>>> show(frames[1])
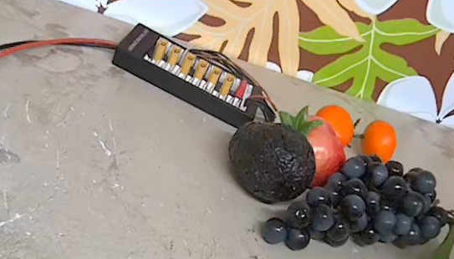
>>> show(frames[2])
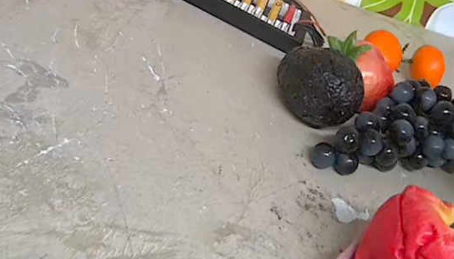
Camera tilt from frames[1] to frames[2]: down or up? down
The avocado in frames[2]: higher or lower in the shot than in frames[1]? higher
